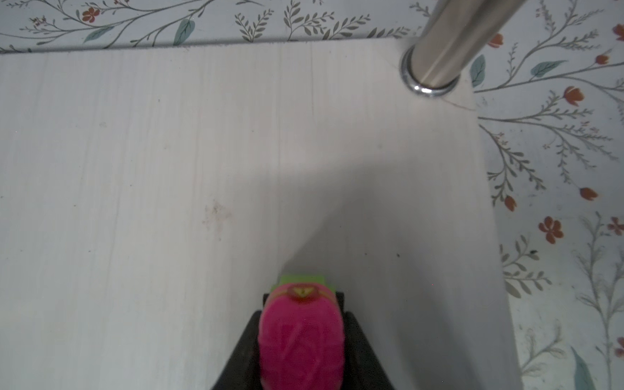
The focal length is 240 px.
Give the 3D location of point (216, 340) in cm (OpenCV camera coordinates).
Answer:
(-4.2, 5.9, 10.4)

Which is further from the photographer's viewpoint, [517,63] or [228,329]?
[517,63]

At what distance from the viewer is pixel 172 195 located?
115mm

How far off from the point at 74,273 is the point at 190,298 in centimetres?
5.7

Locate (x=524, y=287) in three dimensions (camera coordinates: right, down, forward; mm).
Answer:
(146, 59, 171)

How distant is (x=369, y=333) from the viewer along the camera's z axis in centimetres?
10.5

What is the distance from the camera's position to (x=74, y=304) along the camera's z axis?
10.6cm

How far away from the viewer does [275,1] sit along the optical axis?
0.693 ft

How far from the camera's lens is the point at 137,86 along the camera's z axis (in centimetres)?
12.5

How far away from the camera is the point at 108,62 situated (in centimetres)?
12.8

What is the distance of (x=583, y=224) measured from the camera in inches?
7.02

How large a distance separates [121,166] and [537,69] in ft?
0.995

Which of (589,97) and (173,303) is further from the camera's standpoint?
(589,97)

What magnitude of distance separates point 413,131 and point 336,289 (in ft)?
0.267

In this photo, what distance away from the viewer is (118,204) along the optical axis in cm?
11.4

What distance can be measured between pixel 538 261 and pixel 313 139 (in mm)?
181

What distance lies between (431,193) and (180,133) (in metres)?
0.128

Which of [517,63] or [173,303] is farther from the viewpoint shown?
[517,63]

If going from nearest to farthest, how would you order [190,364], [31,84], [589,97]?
[190,364] → [31,84] → [589,97]

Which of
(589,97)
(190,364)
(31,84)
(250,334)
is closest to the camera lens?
(250,334)

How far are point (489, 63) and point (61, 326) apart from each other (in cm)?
31.7

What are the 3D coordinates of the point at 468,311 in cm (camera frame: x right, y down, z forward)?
(6.8, 4.7, 10.7)

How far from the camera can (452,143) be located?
0.394 feet
